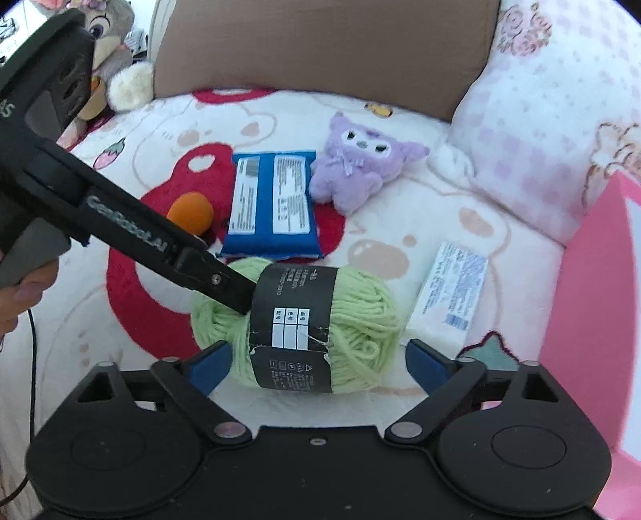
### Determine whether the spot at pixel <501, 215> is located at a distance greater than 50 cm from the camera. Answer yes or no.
no

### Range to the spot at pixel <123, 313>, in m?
0.215 m

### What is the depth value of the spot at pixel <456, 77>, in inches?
10.5 in

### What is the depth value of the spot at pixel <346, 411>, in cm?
17.0 cm

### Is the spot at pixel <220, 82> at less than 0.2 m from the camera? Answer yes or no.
no

